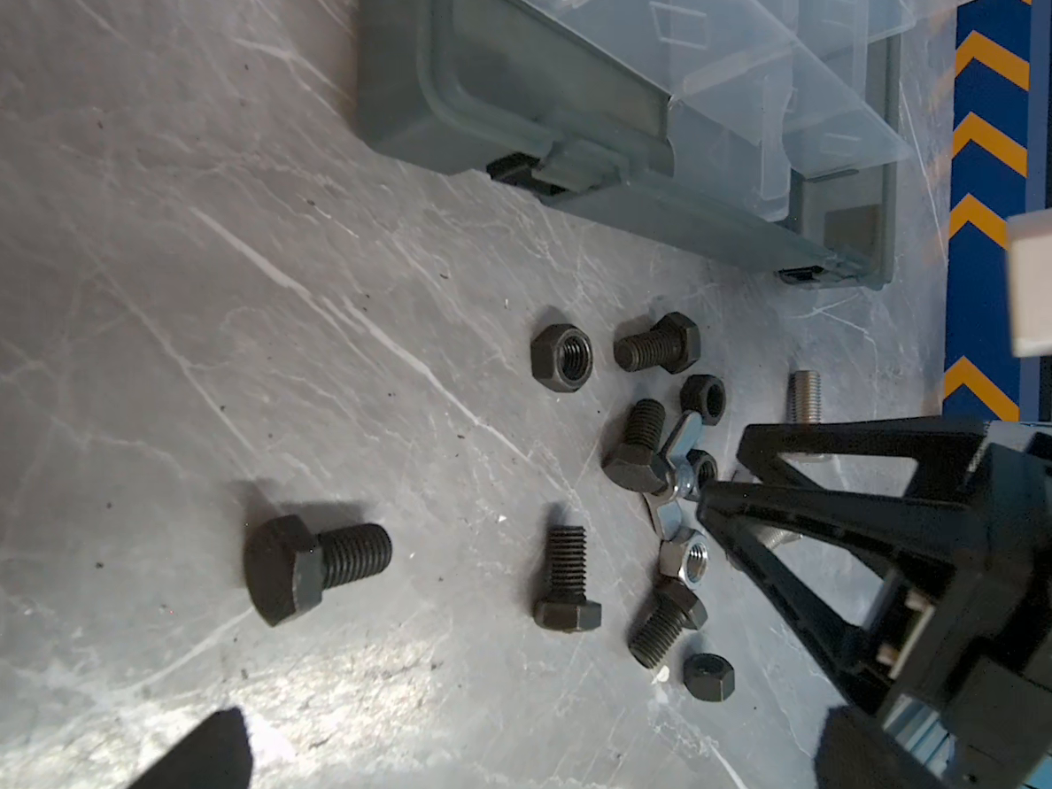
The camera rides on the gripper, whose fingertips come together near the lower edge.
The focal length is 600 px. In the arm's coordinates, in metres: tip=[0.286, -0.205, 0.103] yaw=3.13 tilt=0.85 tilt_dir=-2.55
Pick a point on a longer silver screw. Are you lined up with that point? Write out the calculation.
Longer silver screw: pixel (803, 398)
Spot straight below the gripper: (296, 603)
Offset right in the picture ≈ 0.291 m
Offset up in the picture ≈ 0.048 m
Picture right, in the arm's axes = (cos(yaw), sin(yaw)) = (cos(3.13), sin(3.13)) = (-1.000, 0.012)
Picture up, in the arm's axes = (-sin(yaw), cos(yaw)) = (-0.012, -1.000)
Move = offset right × picture right + offset up × picture up = 0.291 × (-1.000, 0.012) + 0.048 × (-0.012, -1.000) = (-0.292, -0.045) m
New position = tip + move = (0.286, -0.205) + (-0.292, -0.045) = (-0.006, -0.250) m
Distance to move = √((-0.292)² + (-0.045)²) = 0.295 m
Lined up (within 0.02 m)? 0.295 ≥ 0.02, so no
